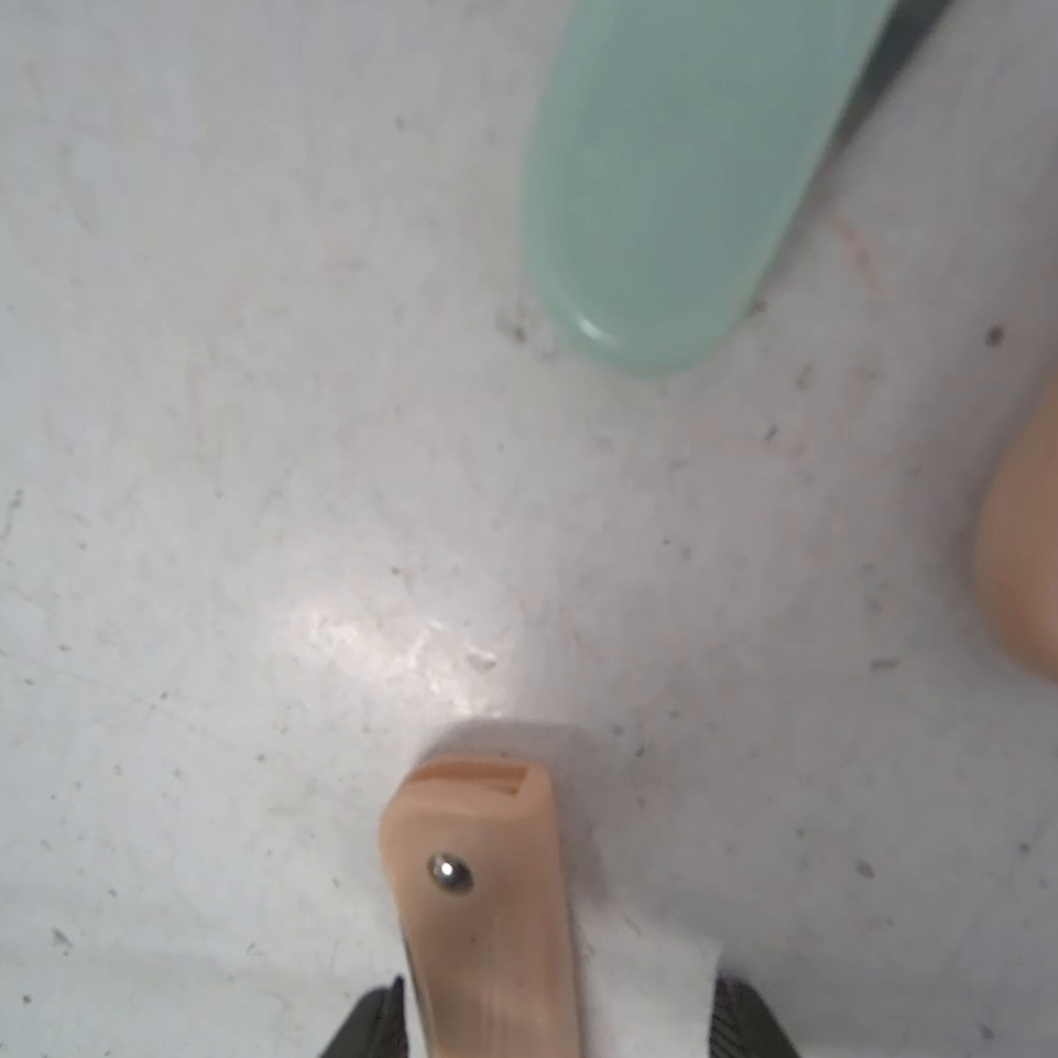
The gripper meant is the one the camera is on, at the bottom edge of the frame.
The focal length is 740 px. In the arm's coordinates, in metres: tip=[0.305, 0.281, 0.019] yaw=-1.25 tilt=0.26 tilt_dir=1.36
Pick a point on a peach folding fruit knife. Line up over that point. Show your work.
Peach folding fruit knife: at (499, 979)
Going straight down, the gripper lands at: (558, 1030)
Gap right in the picture ≈ -0.007 m
Gap up in the picture ≈ 0.011 m
Picture right, in the arm's axes = (cos(yaw), sin(yaw)) = (cos(-1.25), sin(-1.25)) = (0.315, -0.949)
Picture up, in the arm's axes = (-sin(yaw), cos(yaw)) = (0.949, 0.315)
Move = gap right × picture right + gap up × picture up = -0.007 × (0.315, -0.949) + 0.011 × (0.949, 0.315) = (0.008, 0.010) m
New position = tip + move = (0.305, 0.281) + (0.008, 0.010) = (0.313, 0.291) m
Distance to move = √(0.008² + 0.010²) = 0.013 m
Lined up already (within 0.02 m)? 0.013 < 0.02, so yes
